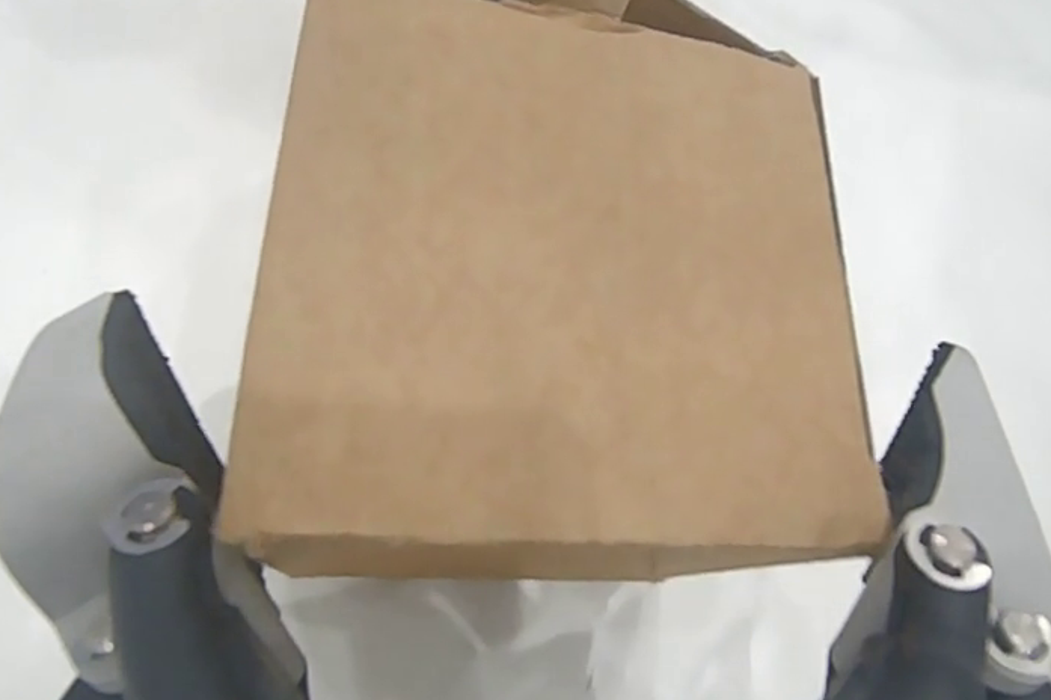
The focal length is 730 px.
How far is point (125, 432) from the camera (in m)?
0.08
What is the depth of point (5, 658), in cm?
12.5
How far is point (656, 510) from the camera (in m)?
0.09
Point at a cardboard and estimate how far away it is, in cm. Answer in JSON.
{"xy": [551, 329], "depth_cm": 9.2}
